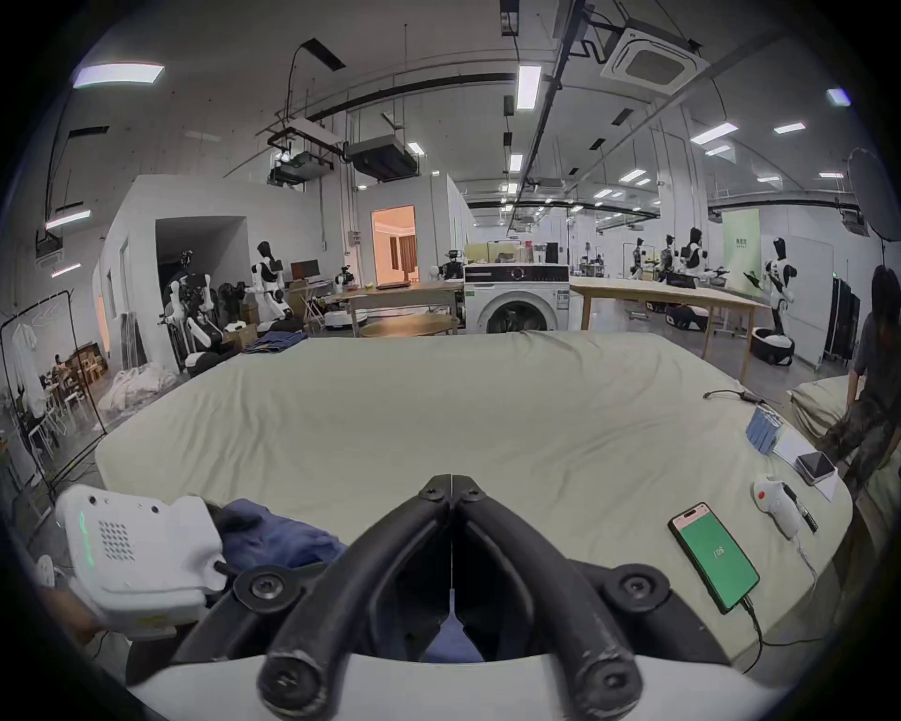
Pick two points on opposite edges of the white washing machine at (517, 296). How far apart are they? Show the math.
Real size ~ 57.7 cm
Opposite edges: (464, 298), (569, 296)
Size in pixels = sqrt((569 - 464)**2 + (298 - 296)**2) = 105 px
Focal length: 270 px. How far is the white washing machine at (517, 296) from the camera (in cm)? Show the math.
Depth = focal length * real size / size in pixels = 270 * 57.7 / 105 = 148.4 cm
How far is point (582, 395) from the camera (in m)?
0.547
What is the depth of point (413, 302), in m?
1.609
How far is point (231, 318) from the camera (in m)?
3.528
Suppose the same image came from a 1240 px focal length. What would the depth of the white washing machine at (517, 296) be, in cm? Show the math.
Depth = focal length * real size / size in pixels = 1240 * 57.7 / 105 = 681.4 cm
